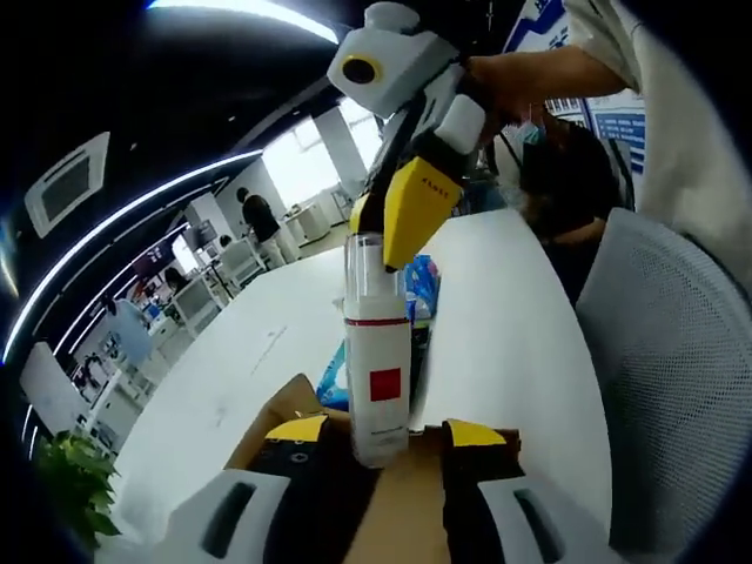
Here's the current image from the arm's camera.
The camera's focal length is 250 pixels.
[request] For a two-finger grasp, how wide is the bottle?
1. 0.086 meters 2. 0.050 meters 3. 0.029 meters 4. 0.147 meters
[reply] 3
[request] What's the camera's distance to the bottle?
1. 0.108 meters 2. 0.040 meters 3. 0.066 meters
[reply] 1
